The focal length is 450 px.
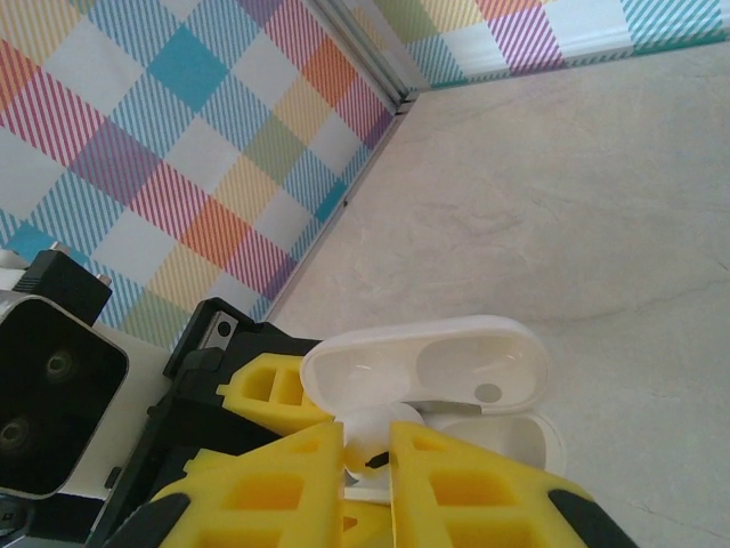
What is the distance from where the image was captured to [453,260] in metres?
0.53

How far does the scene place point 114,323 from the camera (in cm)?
66.7

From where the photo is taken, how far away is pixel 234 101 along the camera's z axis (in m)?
0.70

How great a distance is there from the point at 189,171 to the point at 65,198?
17.1 centimetres

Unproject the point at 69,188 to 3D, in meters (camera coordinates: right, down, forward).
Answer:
(-0.392, -0.117, 0.599)

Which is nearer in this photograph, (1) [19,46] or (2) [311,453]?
(2) [311,453]

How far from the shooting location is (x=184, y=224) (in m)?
0.70

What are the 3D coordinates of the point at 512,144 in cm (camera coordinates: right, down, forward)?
(19.5, -16.7, 57.0)

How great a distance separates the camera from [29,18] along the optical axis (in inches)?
21.28

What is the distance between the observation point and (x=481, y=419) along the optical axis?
0.10 metres

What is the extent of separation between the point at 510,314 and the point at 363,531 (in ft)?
1.22

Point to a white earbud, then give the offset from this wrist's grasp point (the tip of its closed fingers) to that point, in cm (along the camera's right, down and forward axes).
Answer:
(367, 443), offset (0.0, 0.2, 0.7)

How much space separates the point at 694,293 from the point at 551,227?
14.8 centimetres

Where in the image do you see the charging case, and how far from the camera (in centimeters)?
(456, 365), 10.0 centimeters

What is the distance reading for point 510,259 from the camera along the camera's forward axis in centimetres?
47.7

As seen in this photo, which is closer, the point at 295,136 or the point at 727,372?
the point at 727,372

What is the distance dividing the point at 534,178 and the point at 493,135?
0.12m

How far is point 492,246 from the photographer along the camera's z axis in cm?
50.4

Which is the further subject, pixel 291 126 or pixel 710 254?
pixel 291 126
